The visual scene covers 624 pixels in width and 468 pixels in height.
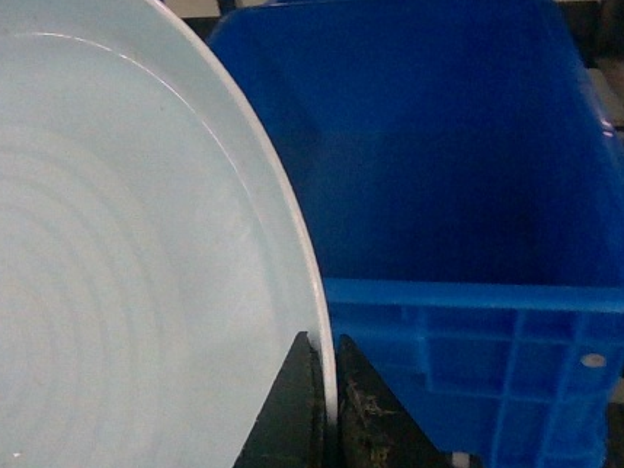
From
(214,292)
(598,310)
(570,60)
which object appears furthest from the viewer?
(570,60)

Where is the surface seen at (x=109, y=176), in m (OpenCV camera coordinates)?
(-0.043, -0.012, 0.121)

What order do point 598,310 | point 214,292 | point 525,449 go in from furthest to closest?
point 525,449
point 598,310
point 214,292

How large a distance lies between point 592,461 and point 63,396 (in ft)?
1.041

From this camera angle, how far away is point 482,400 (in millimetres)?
326

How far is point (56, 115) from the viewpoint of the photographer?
0.411ft

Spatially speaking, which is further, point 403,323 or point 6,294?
point 403,323

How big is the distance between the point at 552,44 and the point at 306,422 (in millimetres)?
494

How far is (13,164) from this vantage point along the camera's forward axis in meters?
0.130

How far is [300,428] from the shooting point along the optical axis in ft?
0.245

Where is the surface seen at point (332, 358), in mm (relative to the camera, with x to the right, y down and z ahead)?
(3, 19, 87)

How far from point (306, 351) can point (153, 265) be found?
1.77 inches

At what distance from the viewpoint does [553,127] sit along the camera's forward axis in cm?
48.5

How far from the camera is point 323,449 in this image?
0.086 meters

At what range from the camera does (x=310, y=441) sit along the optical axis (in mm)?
73

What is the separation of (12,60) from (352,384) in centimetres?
10.5

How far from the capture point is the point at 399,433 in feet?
0.247

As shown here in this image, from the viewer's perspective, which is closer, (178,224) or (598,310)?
(178,224)

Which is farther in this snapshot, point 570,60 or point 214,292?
point 570,60

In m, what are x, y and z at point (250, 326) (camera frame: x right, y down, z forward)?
(-0.011, 0.017, 0.108)

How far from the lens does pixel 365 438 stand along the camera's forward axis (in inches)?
2.93

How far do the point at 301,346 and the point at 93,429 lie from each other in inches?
2.39

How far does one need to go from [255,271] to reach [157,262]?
2.4 centimetres
